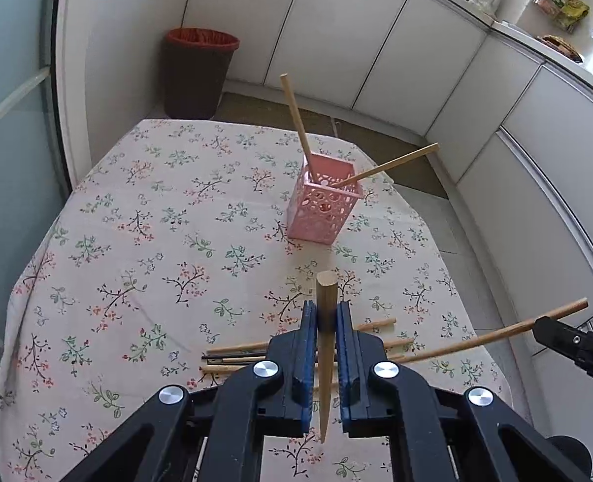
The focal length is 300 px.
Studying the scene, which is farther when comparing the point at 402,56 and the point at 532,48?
the point at 402,56

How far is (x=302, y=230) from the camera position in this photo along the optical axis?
0.415 m

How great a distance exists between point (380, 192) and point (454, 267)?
529mm

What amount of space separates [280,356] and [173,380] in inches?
9.38

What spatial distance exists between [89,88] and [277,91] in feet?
2.784

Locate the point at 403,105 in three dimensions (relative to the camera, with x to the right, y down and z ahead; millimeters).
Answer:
(475, -617, 1222)

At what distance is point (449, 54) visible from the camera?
3.266 ft

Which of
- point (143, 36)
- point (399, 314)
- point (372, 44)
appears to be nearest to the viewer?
point (399, 314)

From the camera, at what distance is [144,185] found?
40.9 cm

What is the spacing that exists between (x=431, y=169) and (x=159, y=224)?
50.24 inches

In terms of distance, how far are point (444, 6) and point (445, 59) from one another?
0.817 ft

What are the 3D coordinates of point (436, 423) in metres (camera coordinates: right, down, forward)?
(0.028, 0.038, 0.050)

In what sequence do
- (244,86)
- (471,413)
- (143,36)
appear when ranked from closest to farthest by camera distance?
(471,413) < (143,36) < (244,86)

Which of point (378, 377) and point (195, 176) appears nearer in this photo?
point (378, 377)

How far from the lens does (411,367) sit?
0.340 metres

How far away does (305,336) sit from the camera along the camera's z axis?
9.2 centimetres

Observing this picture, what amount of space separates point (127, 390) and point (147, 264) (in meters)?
0.150

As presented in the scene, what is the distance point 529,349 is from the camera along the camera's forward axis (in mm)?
648

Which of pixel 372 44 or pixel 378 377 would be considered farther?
pixel 372 44

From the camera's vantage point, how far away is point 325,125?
123.5 centimetres

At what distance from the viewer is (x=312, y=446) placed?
0.255 metres

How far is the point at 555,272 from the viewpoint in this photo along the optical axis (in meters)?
0.609

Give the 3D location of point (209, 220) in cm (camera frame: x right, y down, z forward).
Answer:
(-11.9, -2.8, 40.3)
